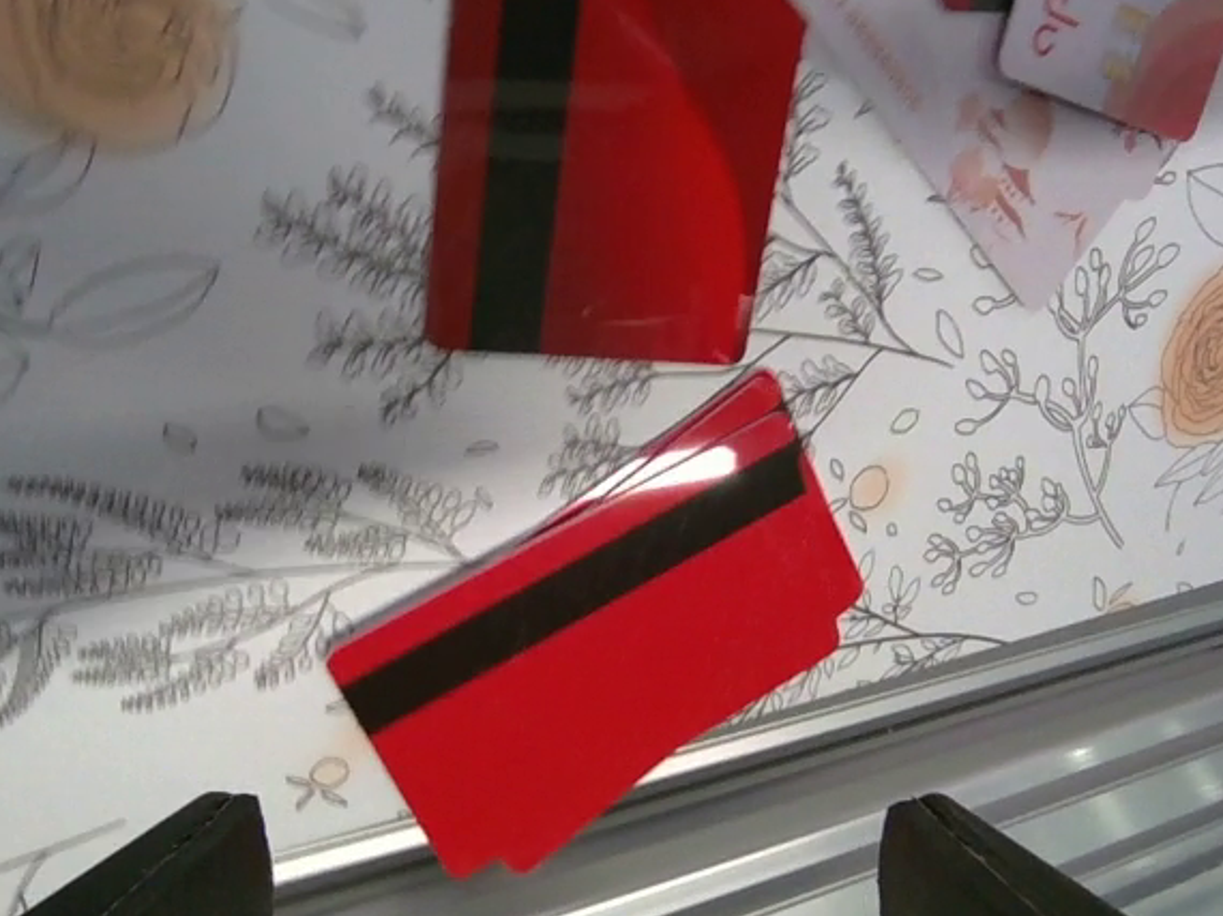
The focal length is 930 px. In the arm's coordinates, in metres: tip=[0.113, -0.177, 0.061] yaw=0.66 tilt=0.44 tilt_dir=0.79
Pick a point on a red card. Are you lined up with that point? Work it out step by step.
Red card: at (535, 681)
Going straight down, the gripper lands at: (424, 607)
Error right in the picture ≈ 0.017 m
Error up in the picture ≈ -0.018 m
Picture right, in the arm's axes = (cos(yaw), sin(yaw)) = (cos(0.66), sin(0.66)) = (0.790, 0.613)
Picture up, in the arm's axes = (-sin(yaw), cos(yaw)) = (-0.613, 0.790)
Move = error right × picture right + error up × picture up = 0.017 × (0.790, 0.613) + (-0.018) × (-0.613, 0.790) = (0.024, -0.004) m
New position = tip + move = (0.113, -0.177) + (0.024, -0.004) = (0.137, -0.181) m
Length of the move = √(0.024² + (-0.004)²) = 0.024 m
Lined up (within 0.02 m)? 0.024 ≥ 0.02, so no
